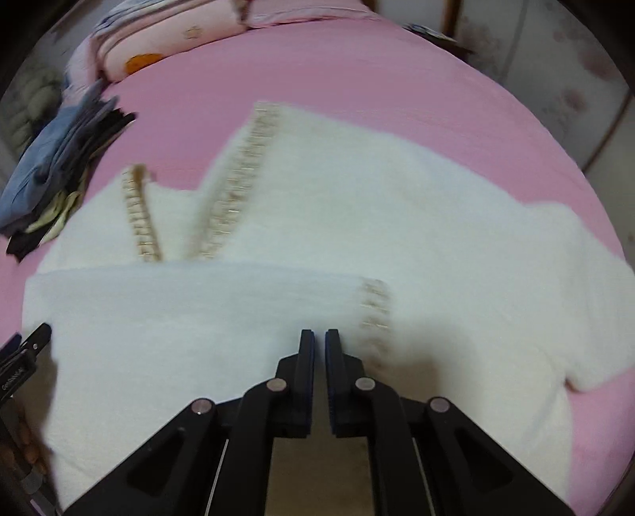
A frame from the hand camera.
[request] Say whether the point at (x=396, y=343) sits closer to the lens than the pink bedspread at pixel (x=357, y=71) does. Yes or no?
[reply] Yes
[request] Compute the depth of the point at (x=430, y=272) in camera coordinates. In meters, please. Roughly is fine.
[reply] Approximately 0.13 m.
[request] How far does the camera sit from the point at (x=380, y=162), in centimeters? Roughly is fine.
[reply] It's roughly 17 cm from the lens.
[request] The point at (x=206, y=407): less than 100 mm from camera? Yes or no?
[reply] Yes
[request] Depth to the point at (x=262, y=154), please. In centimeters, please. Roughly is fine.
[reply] About 18 cm.
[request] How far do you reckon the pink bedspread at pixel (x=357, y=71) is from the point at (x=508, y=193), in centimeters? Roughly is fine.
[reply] ~31 cm
